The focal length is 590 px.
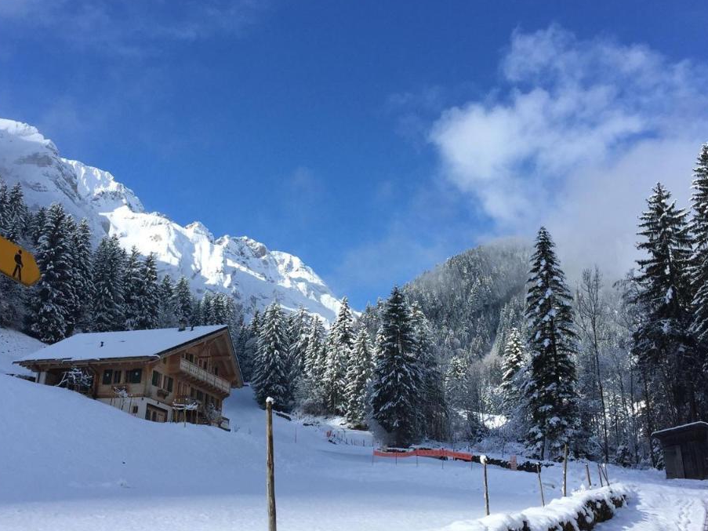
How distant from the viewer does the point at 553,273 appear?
4673 centimetres

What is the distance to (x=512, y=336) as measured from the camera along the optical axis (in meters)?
60.9

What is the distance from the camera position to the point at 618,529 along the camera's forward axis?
53.8 ft

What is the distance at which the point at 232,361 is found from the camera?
5073 centimetres

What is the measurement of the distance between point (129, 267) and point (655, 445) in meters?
61.8

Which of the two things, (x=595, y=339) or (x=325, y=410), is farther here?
(x=325, y=410)

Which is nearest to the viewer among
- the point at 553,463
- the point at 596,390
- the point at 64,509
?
the point at 64,509

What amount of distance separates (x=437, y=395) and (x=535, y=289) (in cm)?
2002

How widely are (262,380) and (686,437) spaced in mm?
48061

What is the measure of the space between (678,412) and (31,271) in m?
49.4

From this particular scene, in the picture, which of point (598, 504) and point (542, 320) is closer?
point (598, 504)

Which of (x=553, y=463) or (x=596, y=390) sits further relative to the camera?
(x=596, y=390)

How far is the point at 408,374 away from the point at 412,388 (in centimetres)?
129

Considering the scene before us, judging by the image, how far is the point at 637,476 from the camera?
38.2 m

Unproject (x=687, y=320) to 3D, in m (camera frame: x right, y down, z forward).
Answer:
(23.61, 3.87, 43.96)

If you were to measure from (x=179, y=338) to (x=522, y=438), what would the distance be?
32.1 m

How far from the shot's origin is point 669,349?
4279 cm

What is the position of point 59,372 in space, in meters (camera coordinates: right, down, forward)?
(-21.81, 7.90, 42.16)

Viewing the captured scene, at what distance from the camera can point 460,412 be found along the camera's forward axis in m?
80.8

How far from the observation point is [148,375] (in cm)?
3991

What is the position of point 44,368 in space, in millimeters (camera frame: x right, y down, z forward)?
(-22611, 7518, 41514)

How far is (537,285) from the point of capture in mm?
46638

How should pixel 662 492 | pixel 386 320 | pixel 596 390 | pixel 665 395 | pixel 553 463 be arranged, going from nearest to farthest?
pixel 662 492
pixel 553 463
pixel 665 395
pixel 386 320
pixel 596 390
